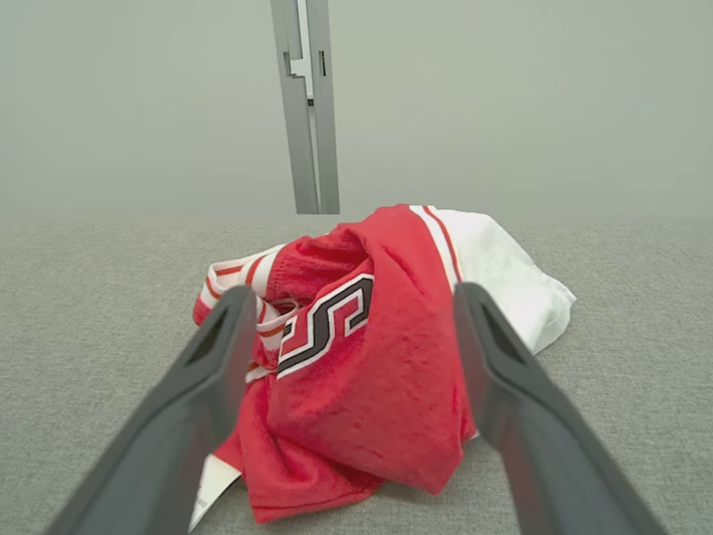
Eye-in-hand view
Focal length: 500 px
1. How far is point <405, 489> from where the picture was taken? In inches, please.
Close to 9.3 inches.
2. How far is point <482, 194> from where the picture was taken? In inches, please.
Close to 31.9 inches.
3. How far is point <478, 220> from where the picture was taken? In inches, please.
Close to 12.5 inches.
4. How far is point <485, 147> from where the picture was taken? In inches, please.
Close to 30.4 inches.
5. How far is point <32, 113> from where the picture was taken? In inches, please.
Close to 32.7 inches.
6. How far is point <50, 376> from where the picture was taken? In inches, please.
Close to 12.1 inches.
